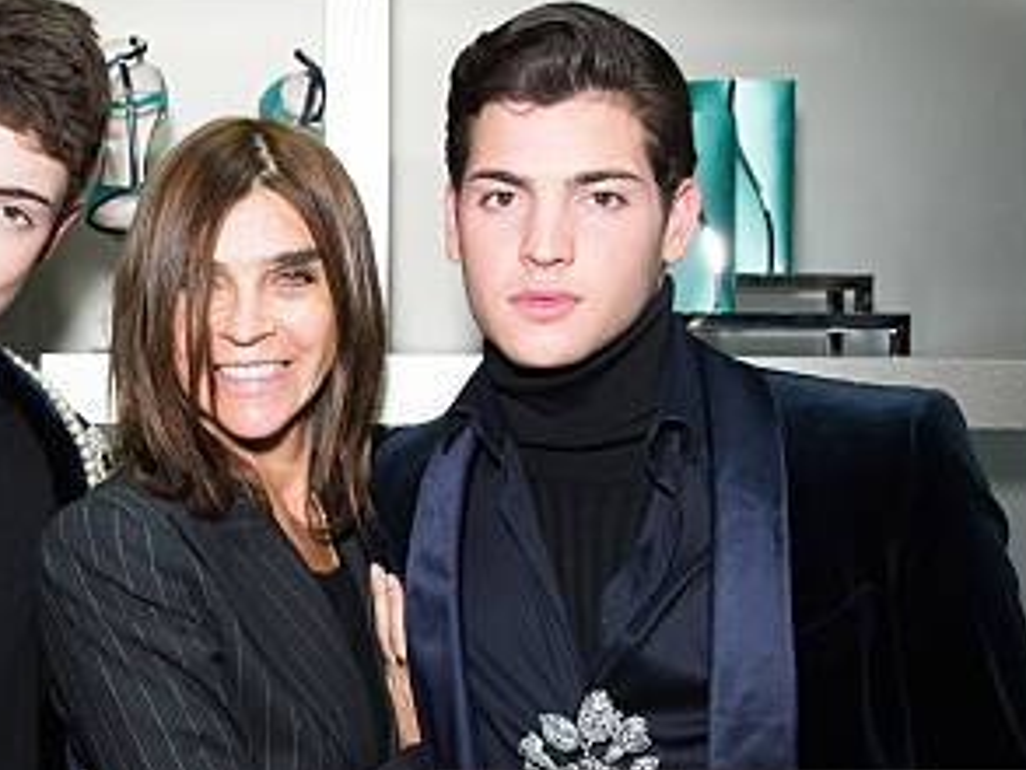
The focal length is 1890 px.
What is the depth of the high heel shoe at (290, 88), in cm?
217.4
